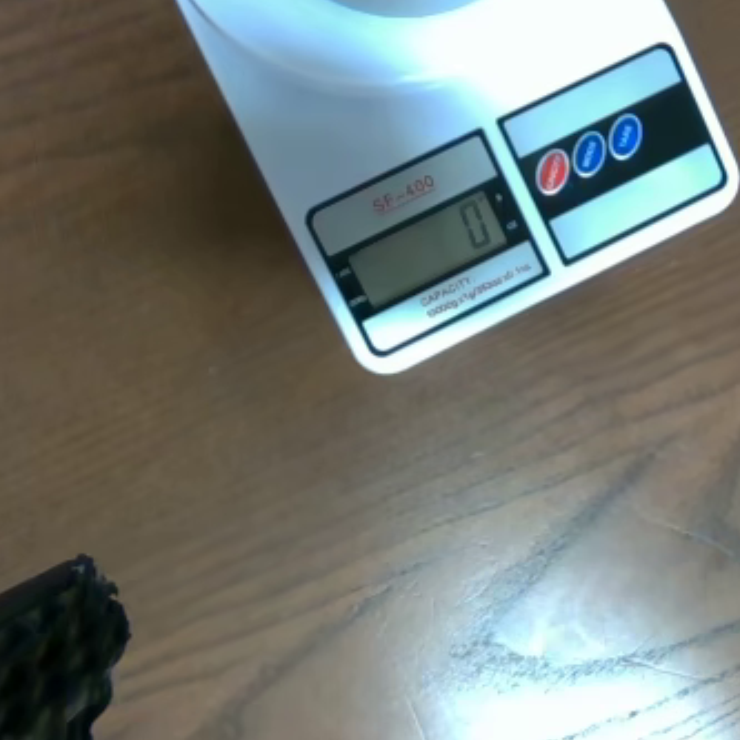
Question: With a tolerance of 1.4 inches, is the gripper pointed at the scale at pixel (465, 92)?
A: No
B: Yes
Answer: A

Question: Looking down the gripper's axis, how far ahead of the tips is the scale?
A: 7 inches
B: 21 inches
C: 13 inches
D: 35 inches
Answer: A

